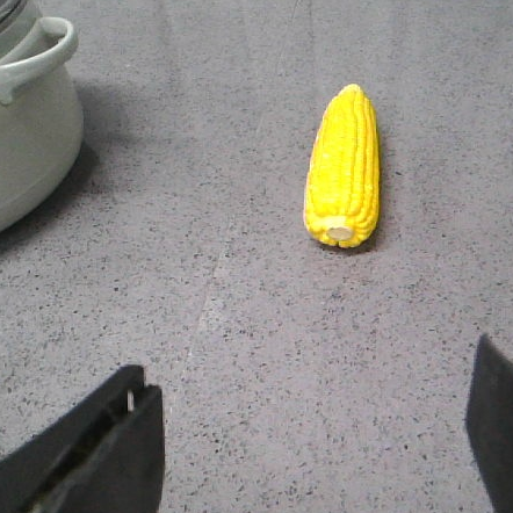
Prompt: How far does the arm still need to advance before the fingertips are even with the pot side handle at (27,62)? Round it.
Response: Roughly 27 cm.

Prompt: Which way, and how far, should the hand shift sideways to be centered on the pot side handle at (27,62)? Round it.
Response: 17 cm to the left.

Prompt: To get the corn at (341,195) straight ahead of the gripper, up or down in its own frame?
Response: Down.

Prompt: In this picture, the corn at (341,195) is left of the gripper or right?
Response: Right.

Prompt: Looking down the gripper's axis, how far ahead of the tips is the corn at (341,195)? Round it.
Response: Roughly 27 cm.

